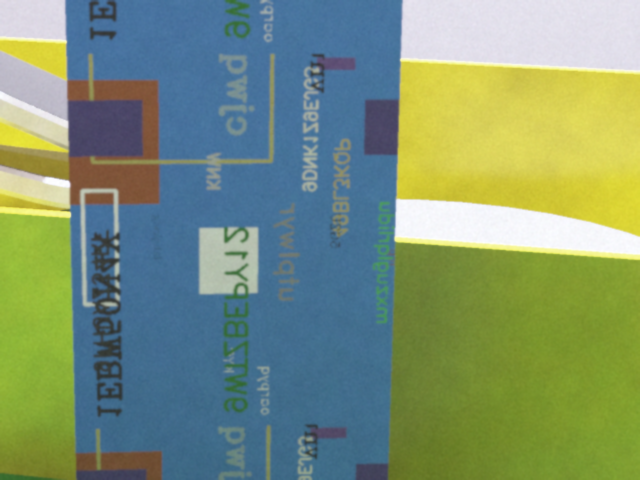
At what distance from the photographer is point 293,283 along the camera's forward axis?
33.0cm

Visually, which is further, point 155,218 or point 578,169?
point 578,169

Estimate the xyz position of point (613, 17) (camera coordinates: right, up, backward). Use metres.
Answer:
(0.620, 0.470, -3.614)

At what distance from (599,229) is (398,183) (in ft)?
0.315

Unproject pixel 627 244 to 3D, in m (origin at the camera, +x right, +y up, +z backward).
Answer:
(0.111, -0.002, -0.619)

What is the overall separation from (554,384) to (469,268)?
0.121 ft

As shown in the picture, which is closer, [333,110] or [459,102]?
[333,110]

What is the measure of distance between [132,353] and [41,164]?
0.738 ft

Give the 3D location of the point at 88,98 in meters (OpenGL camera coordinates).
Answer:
(-0.043, 0.026, -0.316)

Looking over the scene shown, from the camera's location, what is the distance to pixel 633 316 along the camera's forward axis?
0.425 m

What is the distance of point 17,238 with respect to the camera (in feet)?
1.487

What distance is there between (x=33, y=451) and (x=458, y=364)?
121 millimetres

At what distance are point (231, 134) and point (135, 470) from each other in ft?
0.230

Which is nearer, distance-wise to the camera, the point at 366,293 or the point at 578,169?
the point at 366,293

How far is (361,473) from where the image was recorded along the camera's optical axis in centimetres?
34.2

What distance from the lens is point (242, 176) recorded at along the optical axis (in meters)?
0.323

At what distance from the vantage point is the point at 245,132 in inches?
12.62

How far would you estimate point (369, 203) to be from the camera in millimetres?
327

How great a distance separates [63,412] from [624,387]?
150 millimetres

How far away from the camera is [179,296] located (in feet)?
1.077

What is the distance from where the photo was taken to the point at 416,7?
367.7 centimetres
